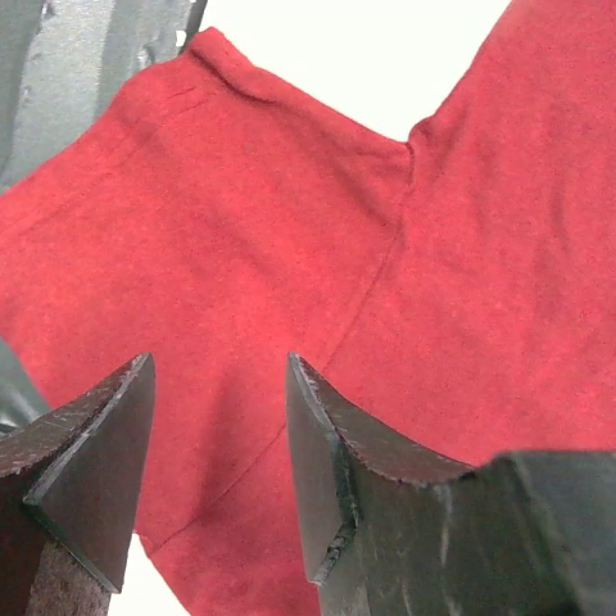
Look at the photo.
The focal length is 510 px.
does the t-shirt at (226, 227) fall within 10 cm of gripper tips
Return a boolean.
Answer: True
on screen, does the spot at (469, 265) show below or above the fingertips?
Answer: Above
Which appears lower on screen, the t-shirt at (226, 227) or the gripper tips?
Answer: The gripper tips
